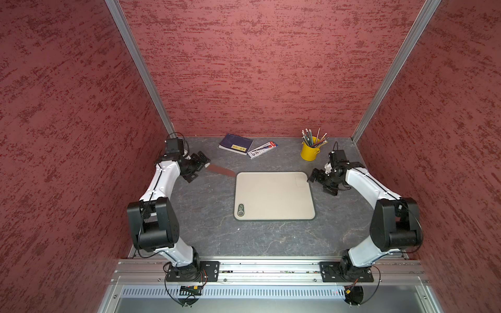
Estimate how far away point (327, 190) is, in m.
0.828
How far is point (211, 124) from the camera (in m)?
1.196
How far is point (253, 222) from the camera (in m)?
0.885
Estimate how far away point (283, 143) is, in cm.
121.3
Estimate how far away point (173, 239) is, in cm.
47.0
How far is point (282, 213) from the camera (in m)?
0.908
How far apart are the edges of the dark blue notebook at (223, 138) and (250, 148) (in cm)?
18.9
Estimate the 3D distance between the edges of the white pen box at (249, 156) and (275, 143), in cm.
18.8
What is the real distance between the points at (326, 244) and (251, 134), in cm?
76.2
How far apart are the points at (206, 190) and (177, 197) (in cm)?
14.7
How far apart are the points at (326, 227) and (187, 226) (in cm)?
64.4
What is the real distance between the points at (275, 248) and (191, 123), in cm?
86.5
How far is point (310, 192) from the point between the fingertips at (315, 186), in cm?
7.3
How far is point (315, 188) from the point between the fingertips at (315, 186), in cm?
9.0
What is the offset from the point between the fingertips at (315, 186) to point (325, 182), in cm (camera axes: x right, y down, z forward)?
0.9, -3.5, -11.1
